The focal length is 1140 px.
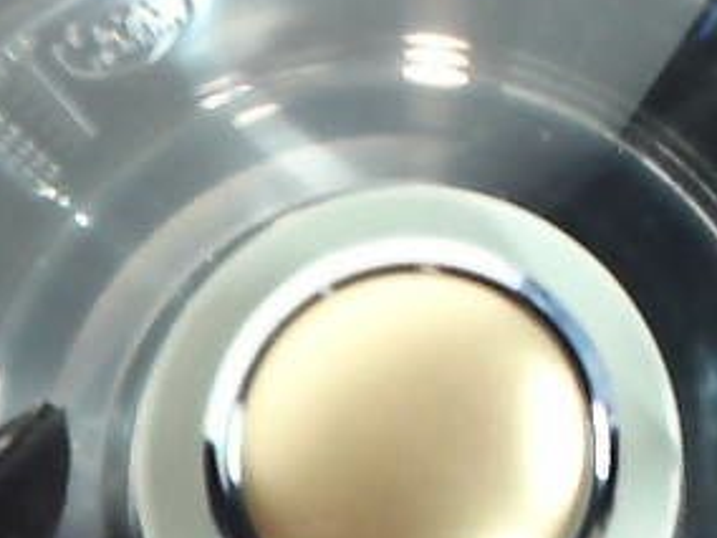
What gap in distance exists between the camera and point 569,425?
13.1 cm

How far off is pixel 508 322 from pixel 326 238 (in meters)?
0.03

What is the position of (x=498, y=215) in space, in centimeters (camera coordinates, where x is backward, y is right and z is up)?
(-14.6, 1.8, 0.7)

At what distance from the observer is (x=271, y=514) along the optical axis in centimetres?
13.1

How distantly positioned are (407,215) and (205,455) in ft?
0.12

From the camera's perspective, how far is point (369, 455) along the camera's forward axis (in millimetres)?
130

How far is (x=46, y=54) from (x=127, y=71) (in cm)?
1.6

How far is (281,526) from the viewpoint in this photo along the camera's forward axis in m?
0.13

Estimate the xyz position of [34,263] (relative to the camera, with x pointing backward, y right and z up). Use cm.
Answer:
(-23.1, -6.3, 0.1)

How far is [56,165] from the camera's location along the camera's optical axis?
0.23 m

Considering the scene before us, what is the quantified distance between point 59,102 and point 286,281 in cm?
9.9

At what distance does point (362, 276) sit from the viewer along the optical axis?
0.14m

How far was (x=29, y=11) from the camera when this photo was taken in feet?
0.68

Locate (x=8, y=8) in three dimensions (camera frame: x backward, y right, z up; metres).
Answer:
(-0.204, -0.061, 0.046)

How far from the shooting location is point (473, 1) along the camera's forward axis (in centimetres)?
22.9

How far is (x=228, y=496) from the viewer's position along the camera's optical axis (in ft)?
0.44
